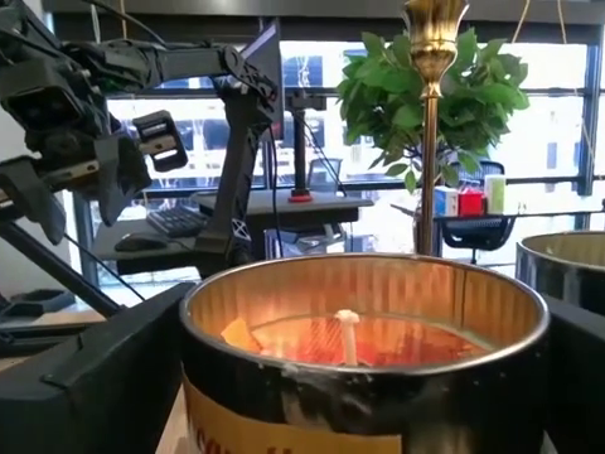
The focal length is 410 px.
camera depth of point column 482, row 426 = 6.3 cm.
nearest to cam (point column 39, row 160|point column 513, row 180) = Point column 39, row 160.
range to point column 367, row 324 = 13.0 cm.
